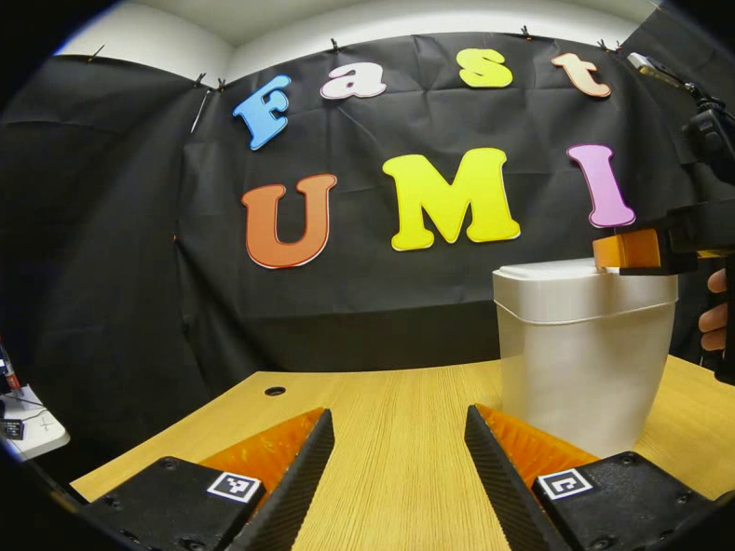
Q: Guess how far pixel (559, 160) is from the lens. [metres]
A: It's 0.62 metres away.
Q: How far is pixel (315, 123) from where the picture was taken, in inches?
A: I'd estimate 31 inches.
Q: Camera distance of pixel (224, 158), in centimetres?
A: It's roughly 81 centimetres from the lens.
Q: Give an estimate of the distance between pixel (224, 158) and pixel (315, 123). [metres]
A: It's about 0.31 metres.
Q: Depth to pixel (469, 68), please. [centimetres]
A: 69 centimetres or so.
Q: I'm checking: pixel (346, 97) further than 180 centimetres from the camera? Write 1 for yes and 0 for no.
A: 0
